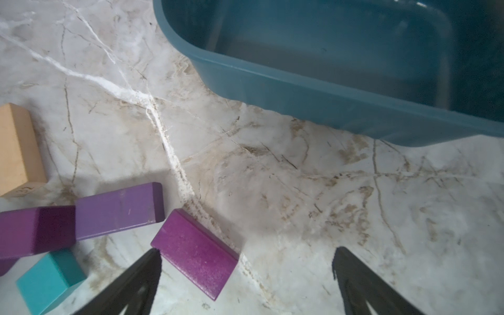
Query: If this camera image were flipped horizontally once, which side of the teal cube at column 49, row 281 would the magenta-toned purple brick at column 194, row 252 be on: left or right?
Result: Left.
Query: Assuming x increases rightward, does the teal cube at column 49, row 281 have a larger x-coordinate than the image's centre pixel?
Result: No.
